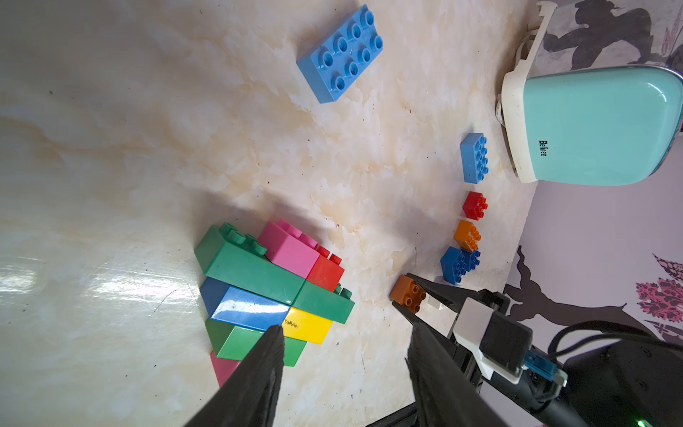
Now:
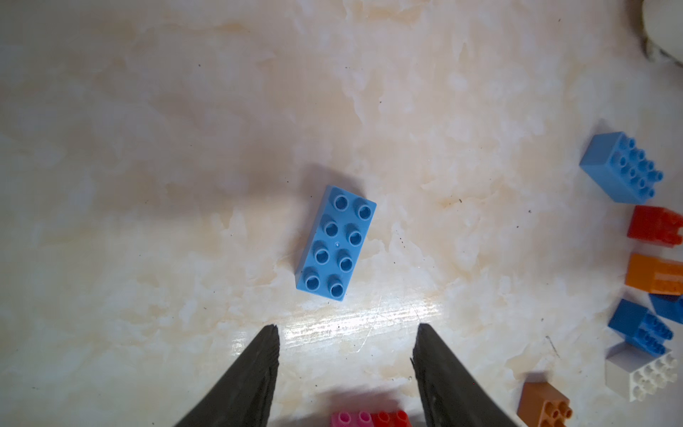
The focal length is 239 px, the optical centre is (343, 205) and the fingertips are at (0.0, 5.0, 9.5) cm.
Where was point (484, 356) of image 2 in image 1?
[383, 239]
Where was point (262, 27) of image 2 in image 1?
out of view
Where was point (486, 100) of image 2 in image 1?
[441, 59]
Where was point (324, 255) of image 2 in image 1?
[329, 61]
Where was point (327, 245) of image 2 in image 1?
[333, 56]
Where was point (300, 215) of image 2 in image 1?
[323, 15]
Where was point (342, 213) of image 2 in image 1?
[354, 40]
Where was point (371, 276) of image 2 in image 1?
[346, 117]
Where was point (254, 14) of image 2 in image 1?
out of view
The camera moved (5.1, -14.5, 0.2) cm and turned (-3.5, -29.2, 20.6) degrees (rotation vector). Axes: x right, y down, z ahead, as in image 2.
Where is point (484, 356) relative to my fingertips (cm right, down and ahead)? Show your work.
Same point in image 1: (383, 239)
Lens distortion: small
Corrected for the turn = (383, 239) rotated by (3.5, 29.2, -20.6) degrees = (541, 185)
Disparity in y = 185 − 356 = -171 px
Pixels from centre = 185 − 205 = -20 px
Depth = (focal length × move down − pixels from centre × move ahead) ÷ disparity = (239 × (-14.5) − (-20) × 0.2) ÷ (-171) = (-3465.5 − (-4)) ÷ (-171) = -3461.5 ÷ (-171) = 20.2 cm
Right of the camera ≈ 11.9 cm
Down from the camera ≈ 11.9 cm
From the fingertips = (right, down, depth) − fingertips = (11.9, 11.9, 20.2) − (0.0, 5.0, 9.5) = (11.9, 6.9, 10.7) cm
Would the fingertips close on that exact spot? no
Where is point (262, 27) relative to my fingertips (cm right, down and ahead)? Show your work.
Same point in image 1: out of view, so can't triangulate
Estimated depth ≈ 14.2 cm
Right of the camera ≈ -4.8 cm
Down from the camera ≈ -9.9 cm
From the fingertips = (right, down, depth) − fingertips = (-4.8, -9.9, 14.2) − (0.0, 5.0, 9.5) = (-4.8, -14.9, 4.7) cm
Would the fingertips close on that exact spot? no
